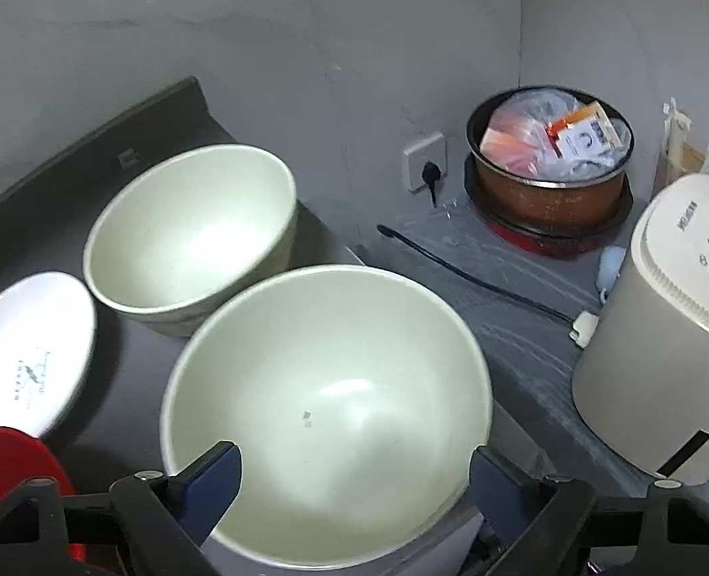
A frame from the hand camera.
Looking at the spot at [34, 433] and the spot at [530, 34], the one further back is the spot at [530, 34].
Looking at the spot at [595, 316] and the spot at [383, 543], the one further back is the spot at [595, 316].
Looking at the spot at [83, 450] and the spot at [577, 116], the one further back is the spot at [577, 116].
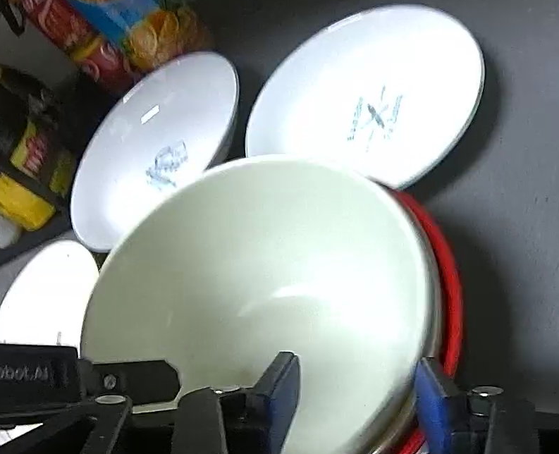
Looking at the spot at [201, 256] and the spot at [486, 51], the one further back is the spot at [486, 51].
Looking at the spot at [256, 419] and the spot at [99, 453], the one further back is the spot at [256, 419].
Looking at the spot at [22, 218] and the spot at [494, 329], the one further back is the spot at [22, 218].
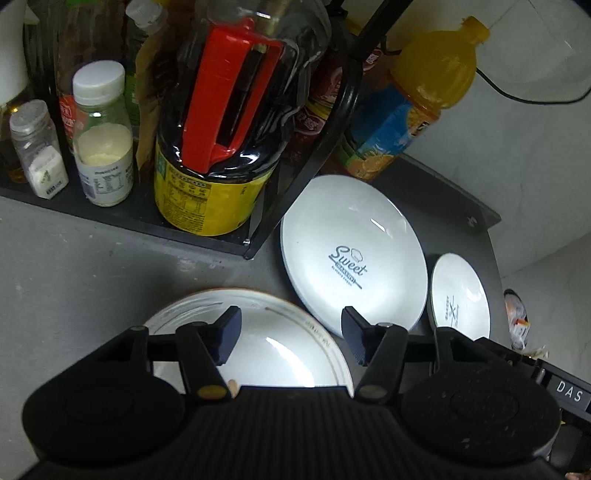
Looking at the spot at [404, 103] and the spot at [96, 192], the one further back is the spot at [404, 103].
Looking at the spot at [66, 315] and the spot at [480, 206], the one further back is the spot at [480, 206].
Looking at the spot at [121, 127] and the spot at [314, 466], the one further back is the spot at [121, 127].
